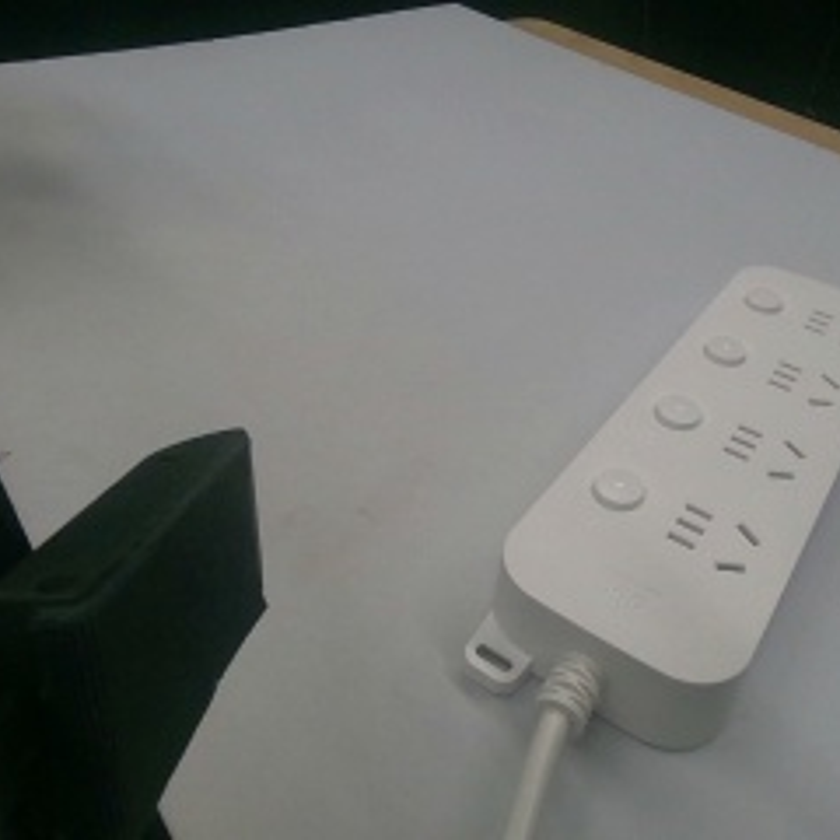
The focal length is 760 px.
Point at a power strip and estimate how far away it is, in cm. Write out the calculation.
Position in the image: (701, 488)
Opposite edges: (585, 450), (798, 548)
Apparent size = sqrt((798 - 585)^2 + (548 - 450)^2) = 234 px
Real size: about 6.4 cm
Distance from the camera = focal length * real size / apparent size = 760 * 6.4 / 234 = 20.8 cm
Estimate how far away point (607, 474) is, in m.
0.218
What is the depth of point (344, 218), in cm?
39.6
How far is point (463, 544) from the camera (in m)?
0.239
